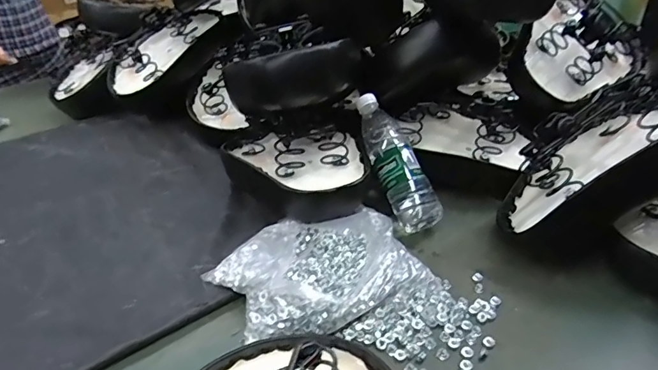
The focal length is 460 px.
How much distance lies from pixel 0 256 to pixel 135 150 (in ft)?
1.008

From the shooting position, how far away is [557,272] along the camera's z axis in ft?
1.955

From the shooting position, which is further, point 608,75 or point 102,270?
point 608,75

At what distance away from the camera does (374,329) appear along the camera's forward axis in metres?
0.521

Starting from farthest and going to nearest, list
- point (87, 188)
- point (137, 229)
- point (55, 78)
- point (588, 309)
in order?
point (55, 78) → point (87, 188) → point (137, 229) → point (588, 309)

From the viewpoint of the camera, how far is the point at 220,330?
1.720 ft

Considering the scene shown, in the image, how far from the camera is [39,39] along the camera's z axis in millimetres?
1312

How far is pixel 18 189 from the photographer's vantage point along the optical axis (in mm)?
768

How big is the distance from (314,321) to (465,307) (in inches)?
7.16

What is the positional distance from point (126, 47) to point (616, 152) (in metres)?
0.918

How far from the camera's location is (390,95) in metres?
0.794

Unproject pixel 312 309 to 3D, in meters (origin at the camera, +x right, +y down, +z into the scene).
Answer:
(-0.018, 0.137, 0.502)

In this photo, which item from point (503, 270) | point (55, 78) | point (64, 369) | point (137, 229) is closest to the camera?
point (64, 369)

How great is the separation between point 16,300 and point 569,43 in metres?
0.878

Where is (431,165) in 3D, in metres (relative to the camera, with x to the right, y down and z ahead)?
(0.169, -0.032, 0.755)

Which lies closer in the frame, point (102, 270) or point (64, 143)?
point (102, 270)

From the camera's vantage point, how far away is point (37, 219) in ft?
2.253

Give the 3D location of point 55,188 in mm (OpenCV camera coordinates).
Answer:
(-456, 6, 762)

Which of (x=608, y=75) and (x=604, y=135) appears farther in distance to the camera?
(x=608, y=75)

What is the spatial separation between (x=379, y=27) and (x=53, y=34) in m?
1.101

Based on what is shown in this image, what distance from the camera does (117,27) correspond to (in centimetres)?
105.7

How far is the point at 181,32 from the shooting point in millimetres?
978

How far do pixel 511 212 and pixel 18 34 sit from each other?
52.46 inches
